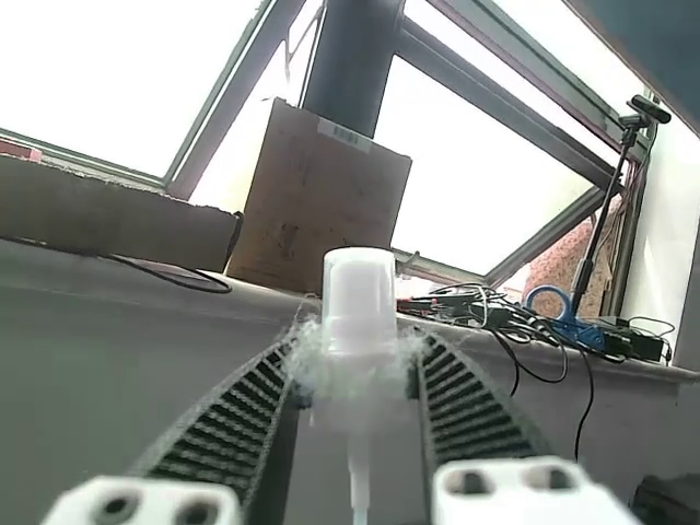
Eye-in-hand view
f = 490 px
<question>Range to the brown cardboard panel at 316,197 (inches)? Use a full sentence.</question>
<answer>The brown cardboard panel at 316,197 is at a depth of 19.3 inches.</answer>
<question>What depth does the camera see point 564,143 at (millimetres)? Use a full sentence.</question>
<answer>Looking through the camera, point 564,143 is about 986 millimetres away.</answer>
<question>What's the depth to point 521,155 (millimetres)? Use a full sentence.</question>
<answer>Point 521,155 has a depth from the camera of 1038 millimetres.</answer>
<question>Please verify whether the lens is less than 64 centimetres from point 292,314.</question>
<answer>Yes.</answer>
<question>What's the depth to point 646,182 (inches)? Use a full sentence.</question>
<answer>From the lens, point 646,182 is about 43.4 inches away.</answer>
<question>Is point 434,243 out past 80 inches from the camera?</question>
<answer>No.</answer>
